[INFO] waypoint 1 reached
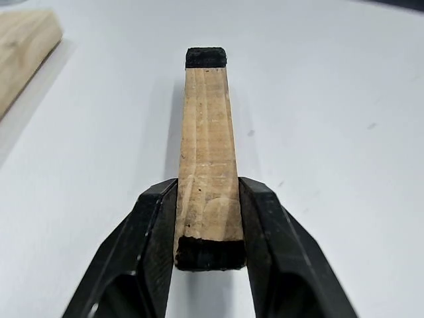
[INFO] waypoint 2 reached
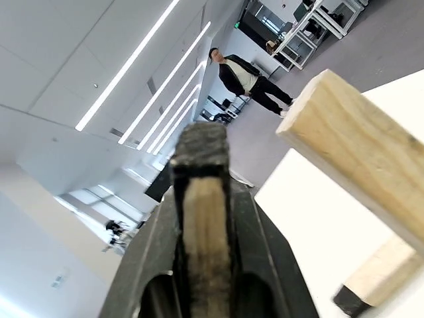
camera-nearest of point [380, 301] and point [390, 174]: Point [390, 174].
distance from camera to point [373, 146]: 10.2 centimeters.
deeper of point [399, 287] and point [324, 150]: Point [399, 287].
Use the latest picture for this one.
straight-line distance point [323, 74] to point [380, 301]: 25.7 centimeters.
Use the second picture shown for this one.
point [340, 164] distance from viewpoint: 10.3 centimeters.
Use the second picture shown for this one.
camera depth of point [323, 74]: 10.0 centimeters.
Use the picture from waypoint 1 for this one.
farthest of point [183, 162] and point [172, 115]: Point [172, 115].
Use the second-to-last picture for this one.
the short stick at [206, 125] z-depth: 11.9 centimeters.
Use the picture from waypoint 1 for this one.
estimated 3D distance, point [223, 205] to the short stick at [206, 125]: 5.1 centimeters.
